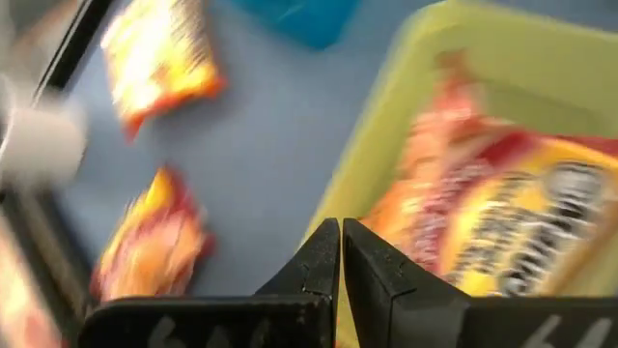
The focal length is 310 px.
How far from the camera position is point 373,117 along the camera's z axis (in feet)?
0.59

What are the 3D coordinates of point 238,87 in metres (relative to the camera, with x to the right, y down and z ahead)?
(-0.068, -0.083, 0.290)

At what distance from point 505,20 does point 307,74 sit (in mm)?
150

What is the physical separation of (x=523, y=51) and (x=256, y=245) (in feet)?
0.74

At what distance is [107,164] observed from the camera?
0.35 meters

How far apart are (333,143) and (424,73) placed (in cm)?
8.9

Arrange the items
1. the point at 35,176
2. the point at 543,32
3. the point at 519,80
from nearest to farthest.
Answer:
the point at 543,32 < the point at 519,80 < the point at 35,176

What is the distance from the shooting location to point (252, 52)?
287 mm

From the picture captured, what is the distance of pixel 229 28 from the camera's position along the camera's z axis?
30.0cm

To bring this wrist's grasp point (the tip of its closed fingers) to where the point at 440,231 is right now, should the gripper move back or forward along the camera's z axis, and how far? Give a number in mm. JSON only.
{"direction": "forward", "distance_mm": 55}

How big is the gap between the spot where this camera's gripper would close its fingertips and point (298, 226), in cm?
14.7

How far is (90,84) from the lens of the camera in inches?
14.70

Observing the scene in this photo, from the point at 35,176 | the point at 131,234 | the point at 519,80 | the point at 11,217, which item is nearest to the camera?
the point at 519,80

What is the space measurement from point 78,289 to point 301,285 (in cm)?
37.5

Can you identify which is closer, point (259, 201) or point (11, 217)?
point (259, 201)

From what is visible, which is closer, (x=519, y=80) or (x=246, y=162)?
(x=519, y=80)

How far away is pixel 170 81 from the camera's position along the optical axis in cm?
28.1

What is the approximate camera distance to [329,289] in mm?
60

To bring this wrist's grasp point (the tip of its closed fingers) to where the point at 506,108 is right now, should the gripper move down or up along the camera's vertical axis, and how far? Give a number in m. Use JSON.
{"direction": "up", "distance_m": 0.061}

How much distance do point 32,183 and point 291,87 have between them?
1.030 feet

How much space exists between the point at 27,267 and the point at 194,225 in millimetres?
259

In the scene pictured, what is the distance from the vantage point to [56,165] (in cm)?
35.1

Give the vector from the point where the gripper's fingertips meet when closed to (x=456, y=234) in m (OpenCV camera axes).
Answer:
(0.064, 0.011, 0.051)

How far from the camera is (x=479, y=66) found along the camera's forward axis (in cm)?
17.8

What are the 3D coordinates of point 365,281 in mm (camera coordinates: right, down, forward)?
(13, 25, 74)

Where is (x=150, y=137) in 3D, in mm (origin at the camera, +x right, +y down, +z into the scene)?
(-170, -41, 327)
